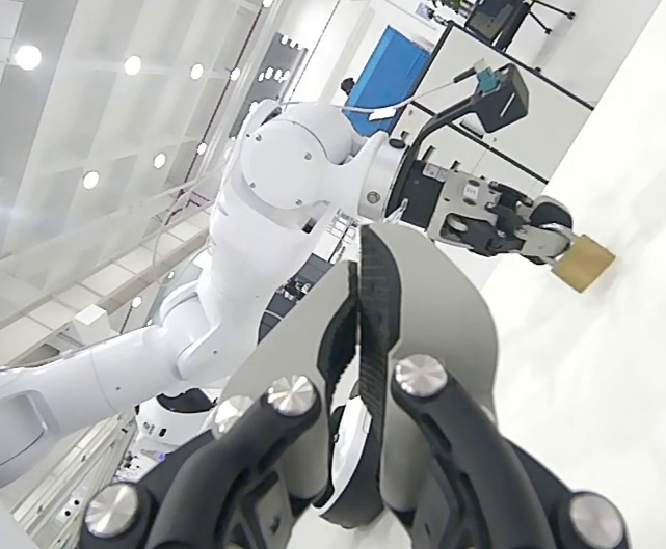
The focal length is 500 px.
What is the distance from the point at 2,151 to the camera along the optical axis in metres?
4.637

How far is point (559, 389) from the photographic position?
1.322ft

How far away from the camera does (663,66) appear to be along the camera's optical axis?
47.8 centimetres

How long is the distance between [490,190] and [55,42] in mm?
5229

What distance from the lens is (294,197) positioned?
1.431 ft

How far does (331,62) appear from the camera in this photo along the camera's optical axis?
656.9 centimetres

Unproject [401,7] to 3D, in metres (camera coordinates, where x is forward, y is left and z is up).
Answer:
(6.195, -0.934, 3.435)

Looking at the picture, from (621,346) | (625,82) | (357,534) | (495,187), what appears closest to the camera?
(621,346)

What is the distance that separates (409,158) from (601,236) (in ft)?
0.630

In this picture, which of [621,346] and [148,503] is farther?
[621,346]

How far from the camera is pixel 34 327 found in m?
6.005

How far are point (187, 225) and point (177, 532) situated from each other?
7700mm

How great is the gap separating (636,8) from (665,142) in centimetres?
279.9

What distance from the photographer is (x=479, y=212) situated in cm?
41.5

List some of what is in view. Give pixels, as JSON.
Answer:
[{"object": "key", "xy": [349, 473]}]

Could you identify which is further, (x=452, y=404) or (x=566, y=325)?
(x=566, y=325)

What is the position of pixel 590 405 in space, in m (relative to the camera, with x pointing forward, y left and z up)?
(0.354, -0.187, -0.093)

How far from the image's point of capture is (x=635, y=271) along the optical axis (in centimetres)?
37.8
